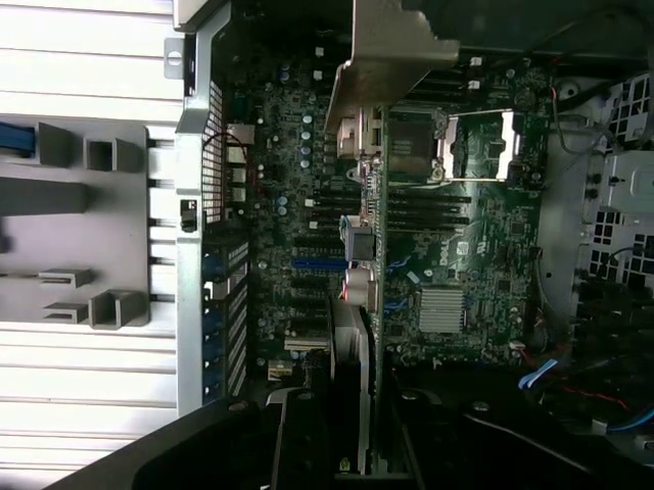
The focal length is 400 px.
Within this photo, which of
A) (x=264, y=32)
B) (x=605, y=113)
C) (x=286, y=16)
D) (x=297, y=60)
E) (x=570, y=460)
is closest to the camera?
(x=570, y=460)

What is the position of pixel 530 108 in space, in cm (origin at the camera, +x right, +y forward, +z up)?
(19.6, 38.1, 13.5)

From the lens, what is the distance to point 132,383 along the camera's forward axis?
17.10 inches

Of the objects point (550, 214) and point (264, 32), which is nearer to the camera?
point (264, 32)

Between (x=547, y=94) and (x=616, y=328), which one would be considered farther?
(x=547, y=94)

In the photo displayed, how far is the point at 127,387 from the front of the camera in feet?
1.427

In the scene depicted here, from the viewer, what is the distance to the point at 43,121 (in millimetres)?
393

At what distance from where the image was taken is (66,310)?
1.292 ft

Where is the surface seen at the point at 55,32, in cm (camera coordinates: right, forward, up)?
(-26.3, 38.7, 21.2)

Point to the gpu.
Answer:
(370,286)

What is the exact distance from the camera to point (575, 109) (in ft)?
1.317

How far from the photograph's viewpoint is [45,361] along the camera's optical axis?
43.0cm

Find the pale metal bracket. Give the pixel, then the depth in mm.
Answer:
(393,57), 83 mm

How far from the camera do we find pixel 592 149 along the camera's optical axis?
1.301ft

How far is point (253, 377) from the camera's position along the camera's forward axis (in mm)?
413

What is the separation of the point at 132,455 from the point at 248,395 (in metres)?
0.318

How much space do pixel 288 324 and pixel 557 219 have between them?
296 mm

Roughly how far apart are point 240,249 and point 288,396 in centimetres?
25.1

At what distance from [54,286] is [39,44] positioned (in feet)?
0.787
